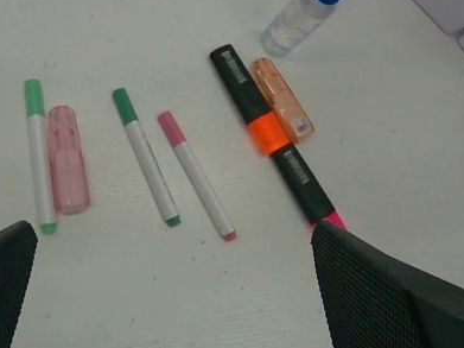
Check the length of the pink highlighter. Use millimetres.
86 millimetres.
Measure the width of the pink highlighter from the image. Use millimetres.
25 millimetres.
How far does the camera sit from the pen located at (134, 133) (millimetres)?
383 millimetres.
